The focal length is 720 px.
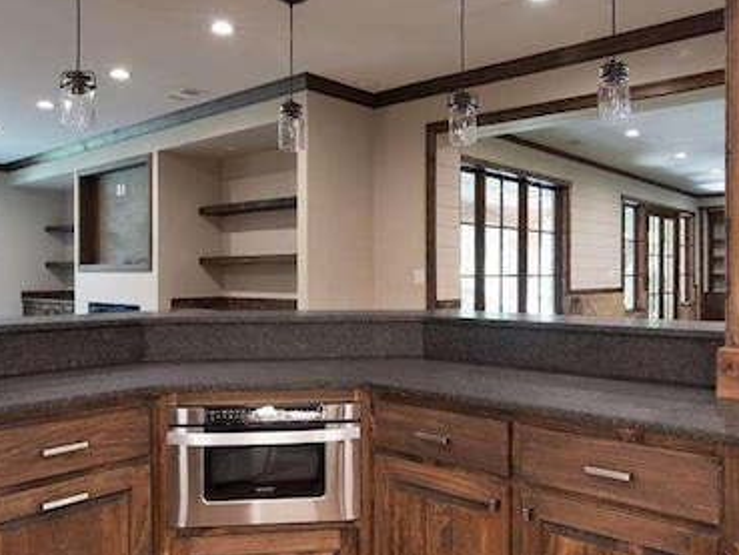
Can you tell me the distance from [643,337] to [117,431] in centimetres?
177

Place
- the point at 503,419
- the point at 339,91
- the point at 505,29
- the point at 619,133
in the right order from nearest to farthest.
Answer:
the point at 503,419 < the point at 505,29 < the point at 339,91 < the point at 619,133

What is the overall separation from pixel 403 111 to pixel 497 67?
0.91 metres

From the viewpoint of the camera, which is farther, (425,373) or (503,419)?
(425,373)

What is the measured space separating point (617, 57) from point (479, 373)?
2590mm

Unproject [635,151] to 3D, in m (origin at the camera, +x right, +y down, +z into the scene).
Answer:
(3.02, -1.42, 7.97)

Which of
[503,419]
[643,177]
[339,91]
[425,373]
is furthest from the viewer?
[643,177]

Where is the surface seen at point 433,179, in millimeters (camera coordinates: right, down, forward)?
(488, -721, 5363)

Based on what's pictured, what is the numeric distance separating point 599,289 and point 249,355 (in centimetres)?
665

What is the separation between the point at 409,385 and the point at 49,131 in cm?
659

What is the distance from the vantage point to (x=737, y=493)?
1.58 m

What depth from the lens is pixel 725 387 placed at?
206 centimetres

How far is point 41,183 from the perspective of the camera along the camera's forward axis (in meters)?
9.79

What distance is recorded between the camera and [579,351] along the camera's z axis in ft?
8.54

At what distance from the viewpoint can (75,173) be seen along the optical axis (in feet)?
27.3

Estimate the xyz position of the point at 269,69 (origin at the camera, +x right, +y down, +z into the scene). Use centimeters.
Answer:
(-67, -143, 517)

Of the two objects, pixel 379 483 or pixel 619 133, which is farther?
pixel 619 133

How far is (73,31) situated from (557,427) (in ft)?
13.0

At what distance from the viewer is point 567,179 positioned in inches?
315

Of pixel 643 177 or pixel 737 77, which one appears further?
pixel 643 177

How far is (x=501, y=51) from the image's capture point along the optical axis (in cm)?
459

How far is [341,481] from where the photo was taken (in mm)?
2431

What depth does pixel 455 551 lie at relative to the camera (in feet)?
7.15
